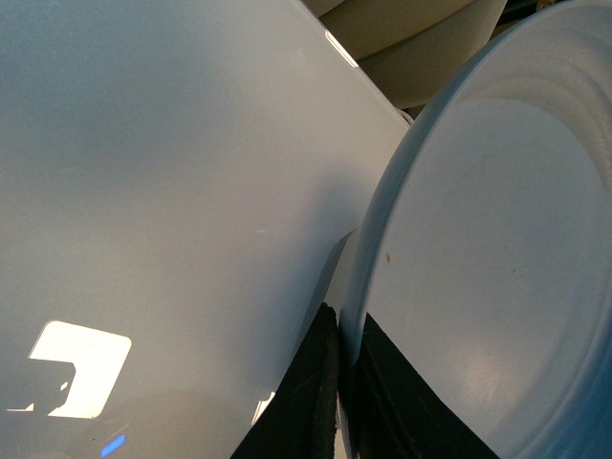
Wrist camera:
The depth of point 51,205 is 11.7 in.
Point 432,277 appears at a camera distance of 4.9 in.
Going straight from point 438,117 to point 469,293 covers 2.9 in.
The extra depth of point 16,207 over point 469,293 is 5.8 in.
